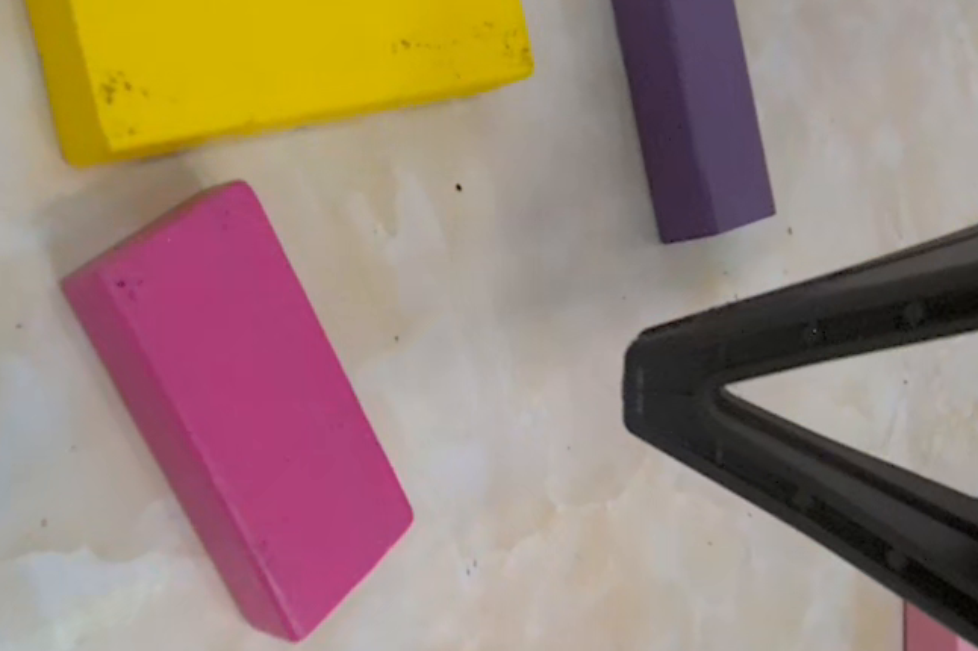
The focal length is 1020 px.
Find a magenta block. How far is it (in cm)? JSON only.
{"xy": [233, 408], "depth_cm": 14.8}
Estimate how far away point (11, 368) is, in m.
0.143
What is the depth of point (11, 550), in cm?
14.1
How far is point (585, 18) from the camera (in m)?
0.231
